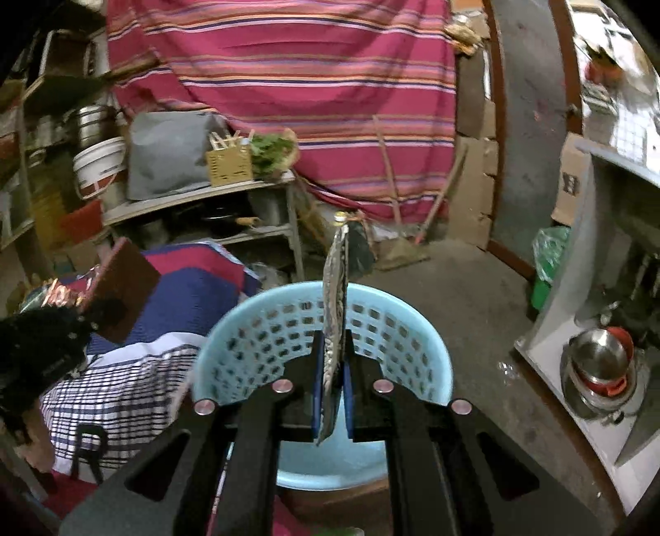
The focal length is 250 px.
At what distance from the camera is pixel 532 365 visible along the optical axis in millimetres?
563

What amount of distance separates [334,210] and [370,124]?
511 mm

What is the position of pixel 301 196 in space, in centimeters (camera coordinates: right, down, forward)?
(-13.0, -32.9, 108.3)

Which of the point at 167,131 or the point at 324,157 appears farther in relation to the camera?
the point at 324,157

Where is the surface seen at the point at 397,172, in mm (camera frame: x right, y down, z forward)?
(361, -543, 1290)

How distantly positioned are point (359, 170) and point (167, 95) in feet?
3.481

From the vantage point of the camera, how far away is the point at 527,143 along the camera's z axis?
2.951 feet

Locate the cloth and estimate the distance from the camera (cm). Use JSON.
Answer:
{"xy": [194, 289], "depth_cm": 35.1}

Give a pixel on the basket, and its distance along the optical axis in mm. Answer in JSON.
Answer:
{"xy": [289, 330], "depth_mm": 344}

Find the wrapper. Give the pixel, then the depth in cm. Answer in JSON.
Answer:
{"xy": [335, 313], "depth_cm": 10.2}

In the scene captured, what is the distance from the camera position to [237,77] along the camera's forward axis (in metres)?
0.846

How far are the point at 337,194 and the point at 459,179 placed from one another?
790 mm

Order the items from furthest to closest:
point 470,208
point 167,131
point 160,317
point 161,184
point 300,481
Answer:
point 470,208
point 161,184
point 167,131
point 160,317
point 300,481

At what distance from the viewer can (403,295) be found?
112.7 centimetres

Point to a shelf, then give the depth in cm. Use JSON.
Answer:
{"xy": [198, 194], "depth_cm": 73.3}

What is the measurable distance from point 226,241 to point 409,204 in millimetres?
1017

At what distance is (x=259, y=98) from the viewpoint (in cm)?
93.1

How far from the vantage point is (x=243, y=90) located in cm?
89.0

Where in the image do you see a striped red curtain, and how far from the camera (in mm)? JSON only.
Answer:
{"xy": [289, 83], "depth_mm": 930}

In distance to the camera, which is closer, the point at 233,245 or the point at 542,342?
the point at 542,342

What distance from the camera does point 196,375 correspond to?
0.203 m

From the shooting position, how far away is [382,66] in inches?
38.05
